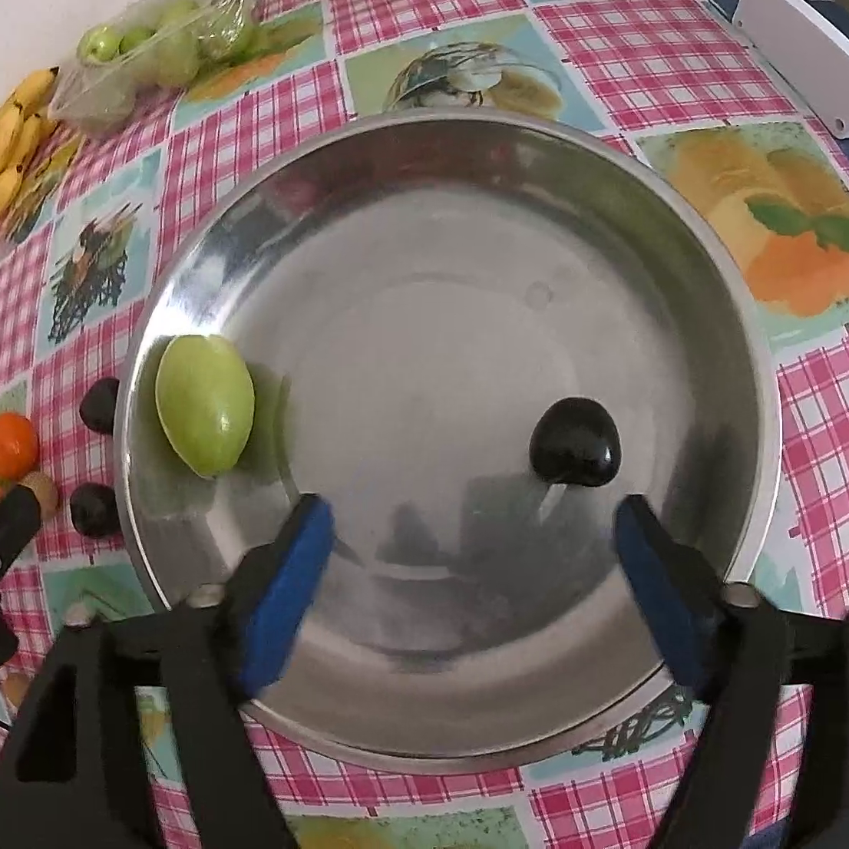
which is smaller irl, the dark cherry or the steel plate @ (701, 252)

The dark cherry.

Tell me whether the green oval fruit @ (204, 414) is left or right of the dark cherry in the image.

Left.

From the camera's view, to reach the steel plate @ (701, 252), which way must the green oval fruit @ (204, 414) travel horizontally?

Right.

